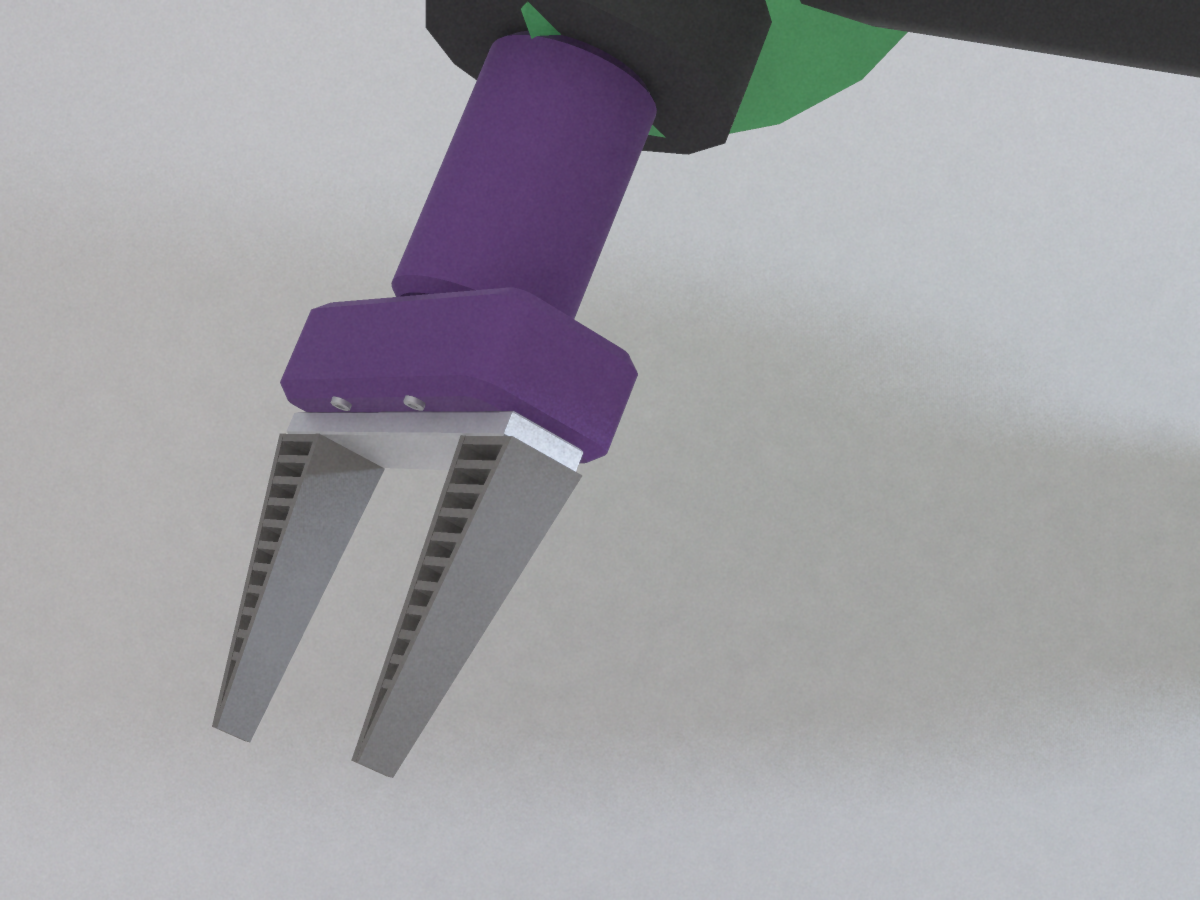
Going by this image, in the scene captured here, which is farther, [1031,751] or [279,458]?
[1031,751]

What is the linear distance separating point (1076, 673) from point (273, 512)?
0.25 meters

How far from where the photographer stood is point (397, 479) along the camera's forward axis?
2.424 ft

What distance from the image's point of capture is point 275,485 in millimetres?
586

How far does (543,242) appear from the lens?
547 mm

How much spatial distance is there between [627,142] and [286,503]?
0.392 ft

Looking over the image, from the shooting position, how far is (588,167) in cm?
55.3

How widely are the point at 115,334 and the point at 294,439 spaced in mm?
212

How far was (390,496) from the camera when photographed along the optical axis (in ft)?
2.41

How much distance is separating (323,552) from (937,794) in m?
0.20

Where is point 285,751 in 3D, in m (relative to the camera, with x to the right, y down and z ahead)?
(-0.090, 0.086, 0.681)

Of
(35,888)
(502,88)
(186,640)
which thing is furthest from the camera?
(186,640)

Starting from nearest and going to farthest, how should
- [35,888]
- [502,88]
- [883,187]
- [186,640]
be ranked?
1. [502,88]
2. [35,888]
3. [186,640]
4. [883,187]

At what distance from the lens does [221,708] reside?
562 mm

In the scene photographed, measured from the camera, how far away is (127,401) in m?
0.76

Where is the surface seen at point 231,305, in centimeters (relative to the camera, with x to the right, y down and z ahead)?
(-12.1, -4.8, 78.3)

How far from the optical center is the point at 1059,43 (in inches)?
21.63

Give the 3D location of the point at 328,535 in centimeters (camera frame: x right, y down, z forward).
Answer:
(-6.6, 2.1, 57.6)

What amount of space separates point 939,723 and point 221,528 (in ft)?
0.74

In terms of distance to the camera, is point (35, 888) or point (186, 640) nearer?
point (35, 888)

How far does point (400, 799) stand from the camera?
67.1cm

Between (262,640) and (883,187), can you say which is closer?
(262,640)

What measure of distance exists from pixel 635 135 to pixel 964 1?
0.270 feet
